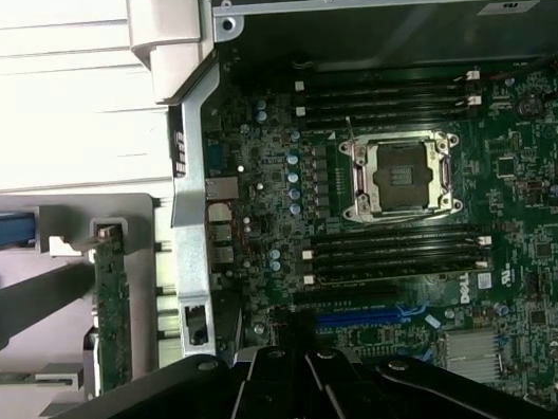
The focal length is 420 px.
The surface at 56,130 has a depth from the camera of 35.9 cm.
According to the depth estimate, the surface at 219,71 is 21.3 cm from the camera.
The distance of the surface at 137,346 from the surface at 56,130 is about 20.4 cm.
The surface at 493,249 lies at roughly 35.9 cm from the camera.
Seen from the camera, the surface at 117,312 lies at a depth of 31.9 cm.
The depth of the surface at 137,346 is 36.5 cm.
